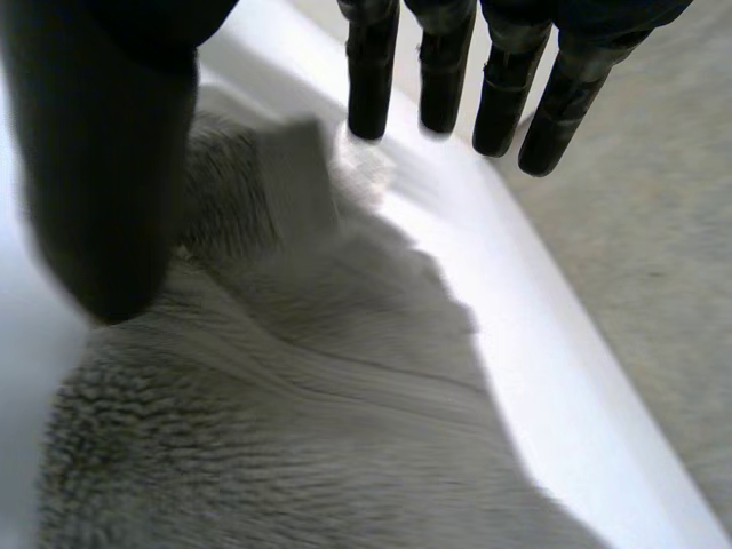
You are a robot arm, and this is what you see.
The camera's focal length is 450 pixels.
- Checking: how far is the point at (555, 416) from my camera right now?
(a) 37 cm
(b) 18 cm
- (a) 37 cm
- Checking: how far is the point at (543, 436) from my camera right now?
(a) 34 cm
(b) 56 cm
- (a) 34 cm
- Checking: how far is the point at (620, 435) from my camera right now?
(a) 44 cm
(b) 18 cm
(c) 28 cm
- (a) 44 cm
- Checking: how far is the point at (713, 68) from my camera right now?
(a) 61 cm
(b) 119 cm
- (a) 61 cm
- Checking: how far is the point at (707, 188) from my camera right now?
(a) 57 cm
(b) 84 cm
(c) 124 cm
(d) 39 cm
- (a) 57 cm
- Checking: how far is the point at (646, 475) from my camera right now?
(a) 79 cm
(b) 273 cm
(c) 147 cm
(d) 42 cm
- (d) 42 cm
